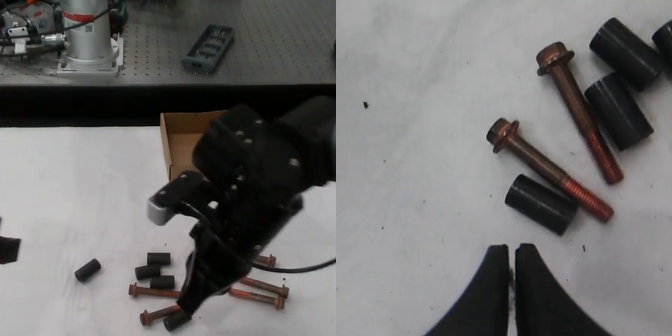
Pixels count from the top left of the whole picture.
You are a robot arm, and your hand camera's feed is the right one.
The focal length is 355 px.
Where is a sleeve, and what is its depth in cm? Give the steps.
Pixel: (540, 204)
Endpoints: (511, 185), (571, 221)
Span in pixels = sqrt((571 - 511)^2 + (221 - 185)^2) = 70 px
Physical span: about 3.3 cm
Depth = focal length * physical span / span in pixels = 355 * 3.3 / 70 = 16.7 cm
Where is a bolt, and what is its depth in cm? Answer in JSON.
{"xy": [547, 169], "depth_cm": 17.7}
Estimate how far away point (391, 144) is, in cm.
20.8
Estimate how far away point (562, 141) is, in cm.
18.4
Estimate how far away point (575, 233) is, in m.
0.184
